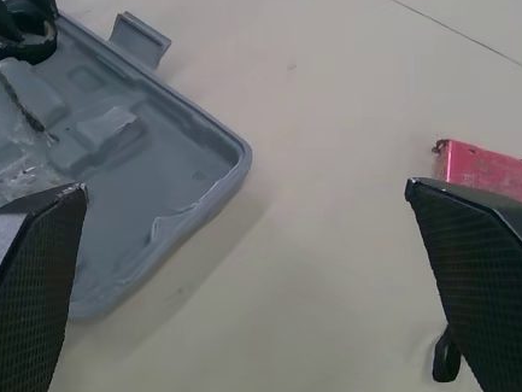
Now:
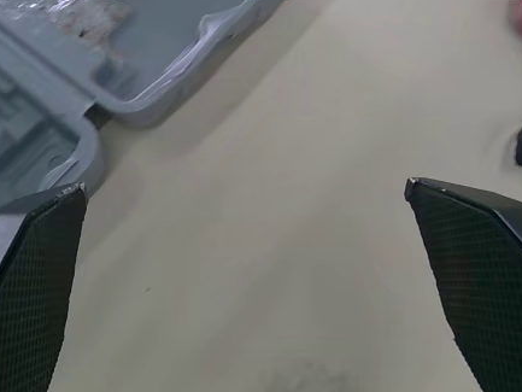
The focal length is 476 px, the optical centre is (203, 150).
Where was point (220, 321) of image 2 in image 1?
out of view
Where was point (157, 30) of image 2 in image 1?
[107, 222]
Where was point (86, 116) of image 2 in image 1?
hidden
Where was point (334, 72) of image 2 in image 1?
[265, 277]
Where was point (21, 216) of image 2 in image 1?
on the gripper
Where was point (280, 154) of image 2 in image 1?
[214, 360]
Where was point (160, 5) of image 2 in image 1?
[112, 196]
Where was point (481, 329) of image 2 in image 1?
on the gripper
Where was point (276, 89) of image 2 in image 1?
[214, 291]
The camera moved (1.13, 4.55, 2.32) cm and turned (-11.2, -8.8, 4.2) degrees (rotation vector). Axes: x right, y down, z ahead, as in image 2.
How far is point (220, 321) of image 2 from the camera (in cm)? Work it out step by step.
Match in image 1: out of view, so can't triangulate
Depth ≈ 16.6 cm
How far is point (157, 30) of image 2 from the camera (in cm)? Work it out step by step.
Match in image 1: (107, 222)
Lens distortion: small
Without the rotation = (107, 222) rotated by (11.2, 8.8, -4.2) degrees = (184, 132)
Parallax in y = 132 - 30 = 102 px
Pixels from centre = 132 - 150 = -18 px
Depth = (focal length * move down - pixels from centre * move ahead) / parallax = (476 * 4.55 - (-18) * 2.32) / 102 = (2165.8 - (-41.76)) / 102 = 2207.56 / 102 = 21.6 cm
